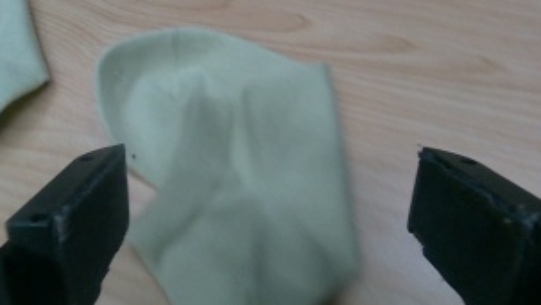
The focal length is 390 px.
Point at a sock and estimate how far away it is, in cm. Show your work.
Location: (219, 112)
Opposite edges: (147, 207), (346, 170)
Size in pixels = sqrt((346 - 147)**2 + (207 - 170)**2) = 202 px
Actual size ~ 8.0 cm
Depth = focal length * actual size / size in pixels = 390 * 8.0 / 202 = 15.4 cm
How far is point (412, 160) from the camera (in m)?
0.153
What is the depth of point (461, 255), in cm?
8.0
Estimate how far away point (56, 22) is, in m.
0.207
